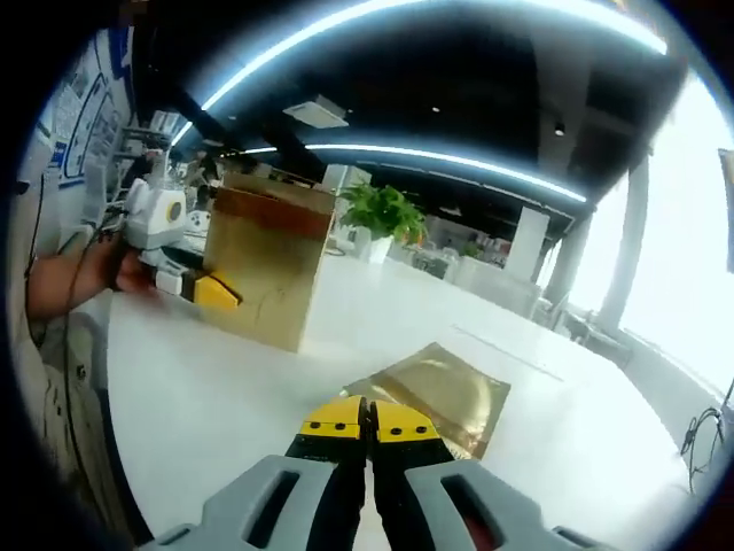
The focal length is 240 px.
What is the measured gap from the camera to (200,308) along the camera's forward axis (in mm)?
231

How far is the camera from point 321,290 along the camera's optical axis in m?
0.473

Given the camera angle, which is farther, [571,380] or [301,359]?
[571,380]

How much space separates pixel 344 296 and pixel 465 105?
3147mm

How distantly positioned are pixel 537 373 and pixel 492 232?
5.979 metres

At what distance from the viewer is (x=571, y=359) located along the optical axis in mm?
545

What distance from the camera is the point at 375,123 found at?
3.491m

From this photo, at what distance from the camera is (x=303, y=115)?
331.8 cm

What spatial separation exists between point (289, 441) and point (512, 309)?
1131 mm

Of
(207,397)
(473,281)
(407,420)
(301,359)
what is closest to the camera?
(407,420)

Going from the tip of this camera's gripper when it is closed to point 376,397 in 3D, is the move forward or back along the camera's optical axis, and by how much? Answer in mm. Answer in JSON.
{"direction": "forward", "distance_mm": 47}

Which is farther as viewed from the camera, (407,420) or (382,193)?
(382,193)

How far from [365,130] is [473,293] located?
3.929m

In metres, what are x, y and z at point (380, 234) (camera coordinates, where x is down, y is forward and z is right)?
(-0.179, 0.902, 0.012)

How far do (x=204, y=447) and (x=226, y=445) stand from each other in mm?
16

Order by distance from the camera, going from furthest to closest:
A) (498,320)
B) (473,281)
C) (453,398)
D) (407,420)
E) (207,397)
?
1. (473,281)
2. (498,320)
3. (453,398)
4. (207,397)
5. (407,420)

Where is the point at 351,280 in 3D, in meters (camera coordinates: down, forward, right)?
(-0.005, 0.620, -0.065)

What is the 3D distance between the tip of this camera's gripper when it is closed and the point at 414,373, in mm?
102

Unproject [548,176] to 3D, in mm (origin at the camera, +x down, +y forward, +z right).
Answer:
(-1784, 3059, 2875)

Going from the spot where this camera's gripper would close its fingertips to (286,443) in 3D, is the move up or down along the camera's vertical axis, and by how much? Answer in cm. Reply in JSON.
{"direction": "down", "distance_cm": 5.6}

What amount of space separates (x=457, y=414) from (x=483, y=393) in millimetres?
56

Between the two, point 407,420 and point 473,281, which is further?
point 473,281

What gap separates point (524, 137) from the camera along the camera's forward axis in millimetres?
2442

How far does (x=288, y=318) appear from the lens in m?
0.237

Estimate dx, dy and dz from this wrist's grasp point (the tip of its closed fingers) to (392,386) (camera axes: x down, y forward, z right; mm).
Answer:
(32, 66, 2)

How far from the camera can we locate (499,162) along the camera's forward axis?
342.1cm

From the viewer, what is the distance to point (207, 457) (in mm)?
92
